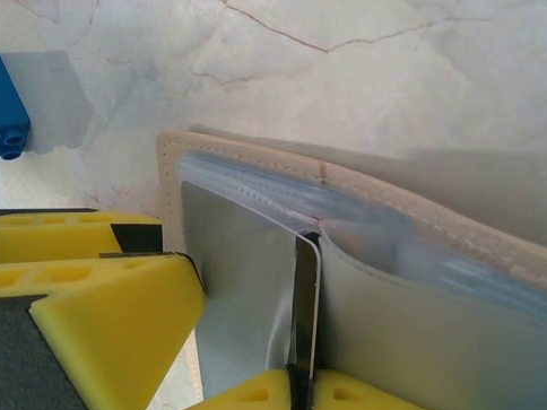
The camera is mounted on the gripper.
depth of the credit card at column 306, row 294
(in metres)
0.093 metres.

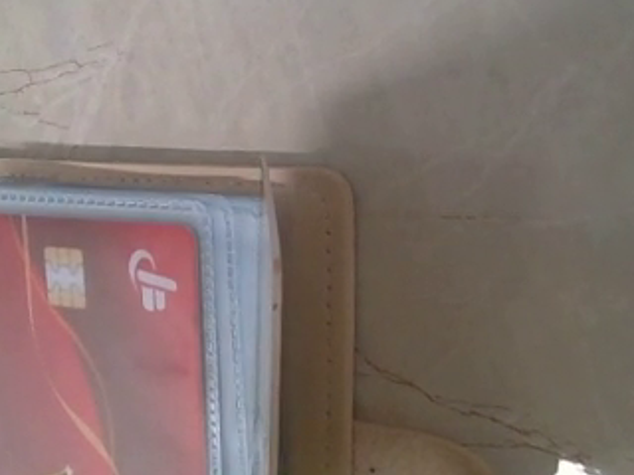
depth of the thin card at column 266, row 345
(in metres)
0.126 metres.

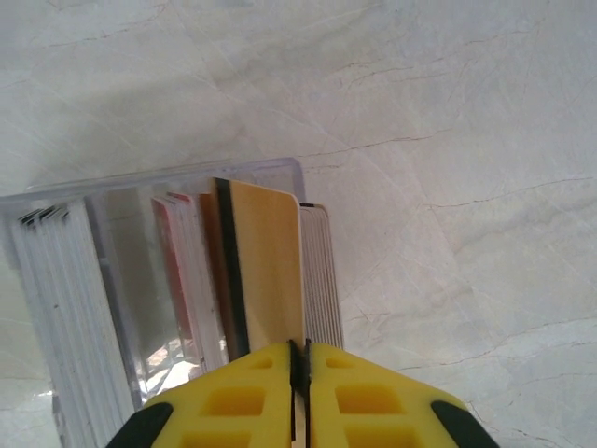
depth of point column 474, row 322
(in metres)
0.191 metres.

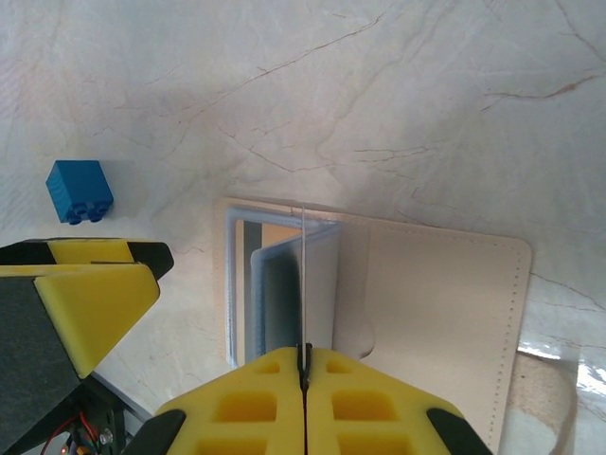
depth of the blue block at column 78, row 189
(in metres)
0.281 metres.

